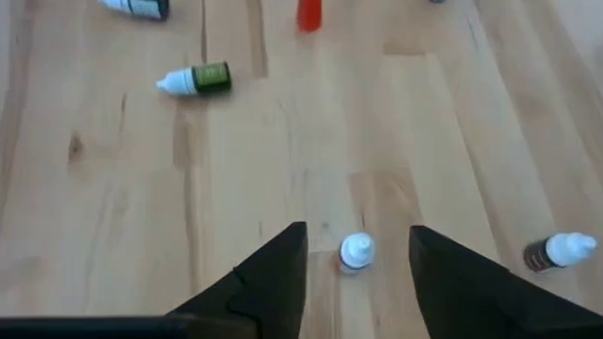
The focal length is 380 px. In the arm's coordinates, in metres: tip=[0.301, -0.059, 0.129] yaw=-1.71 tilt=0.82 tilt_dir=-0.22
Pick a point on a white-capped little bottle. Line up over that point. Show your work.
White-capped little bottle: pixel (355, 250)
Spot straight below the gripper: (325, 302)
Error right in the image ≈ 0.013 m
Error up in the image ≈ 0.022 m
Image right, in the arm's axes = (cos(yaw), sin(yaw)) = (cos(-1.71), sin(-1.71)) = (-0.139, -0.990)
Image up, in the arm's axes = (-sin(yaw), cos(yaw)) = (0.990, -0.139)
Move = error right × image right + error up × image up = 0.013 × (-0.139, -0.990) + 0.022 × (0.990, -0.139) = (0.020, -0.016) m
New position = tip + move = (0.301, -0.059) + (0.020, -0.016) = (0.321, -0.075) m
Distance to move = √(0.020² + (-0.016)²) = 0.026 m
Lined up already (within 0.02 m)? 0.026 ≥ 0.02, so no
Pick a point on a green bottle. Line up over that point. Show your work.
Green bottle: pixel (195, 78)
Spot straight below the gripper: (325, 302)
Error right in the image ≈ -0.088 m
Error up in the image ≈ 0.135 m
Image right, in the arm's axes = (cos(yaw), sin(yaw)) = (cos(-1.71), sin(-1.71)) = (-0.139, -0.990)
Image up, in the arm's axes = (-sin(yaw), cos(yaw)) = (0.990, -0.139)
Move = error right × image right + error up × image up = -0.088 × (-0.139, -0.990) + 0.135 × (0.990, -0.139) = (0.146, 0.068) m
New position = tip + move = (0.301, -0.059) + (0.146, 0.068) = (0.447, 0.009) m
Distance to move = √(0.146² + 0.068²) = 0.161 m
Lined up already (within 0.02 m)? 0.161 ≥ 0.02, so no
